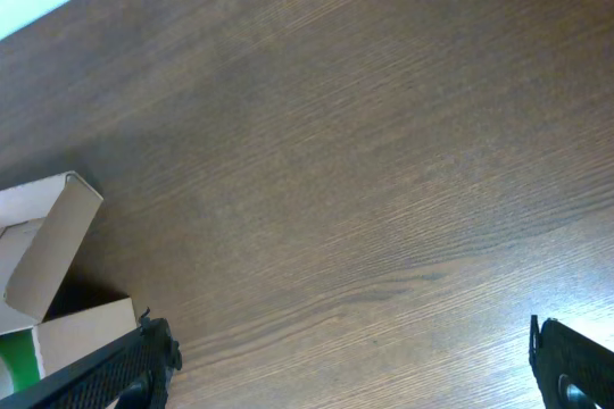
<question>Euclidean distance, fingertips → the cardboard at column 34, row 250?
A) 3 inches B) 1 inch C) 13 inches D) 6 inches</question>
<answer>C</answer>
